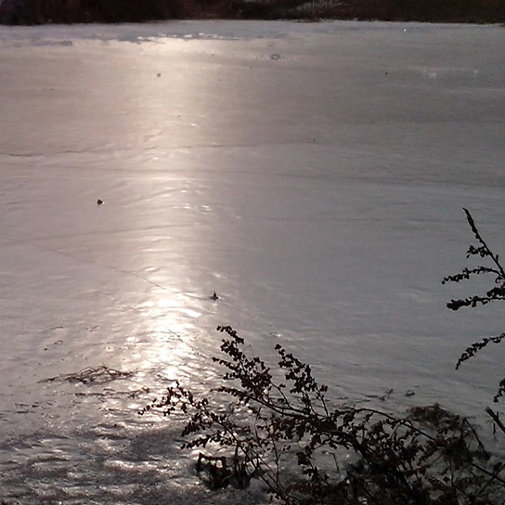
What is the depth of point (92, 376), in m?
3.641
